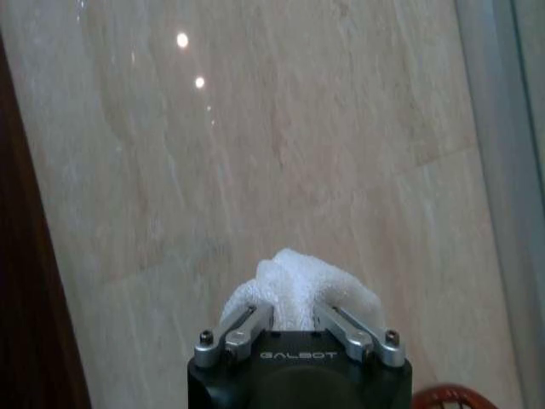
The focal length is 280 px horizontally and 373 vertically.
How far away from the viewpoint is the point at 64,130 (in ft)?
0.865

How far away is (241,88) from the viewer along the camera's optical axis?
11.04 inches

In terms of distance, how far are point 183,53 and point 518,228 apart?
37.4 centimetres

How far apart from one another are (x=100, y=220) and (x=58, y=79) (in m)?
0.107

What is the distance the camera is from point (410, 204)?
301mm

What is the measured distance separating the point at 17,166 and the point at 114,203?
84 mm

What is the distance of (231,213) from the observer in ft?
0.922

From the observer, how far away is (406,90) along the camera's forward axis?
0.299m

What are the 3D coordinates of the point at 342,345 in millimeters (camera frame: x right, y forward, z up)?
(32, 133, -48)

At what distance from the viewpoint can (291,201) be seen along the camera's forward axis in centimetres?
28.7

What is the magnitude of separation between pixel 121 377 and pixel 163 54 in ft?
0.793

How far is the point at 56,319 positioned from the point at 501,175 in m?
0.463

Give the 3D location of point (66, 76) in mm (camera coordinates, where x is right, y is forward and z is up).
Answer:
(-200, 263, 96)

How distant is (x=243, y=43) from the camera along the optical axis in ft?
0.918

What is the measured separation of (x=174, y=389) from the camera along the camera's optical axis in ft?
0.912

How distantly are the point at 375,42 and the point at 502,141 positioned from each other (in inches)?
6.13

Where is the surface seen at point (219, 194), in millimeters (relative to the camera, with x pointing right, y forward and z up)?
(-57, 280, 12)

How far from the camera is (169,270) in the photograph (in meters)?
0.276
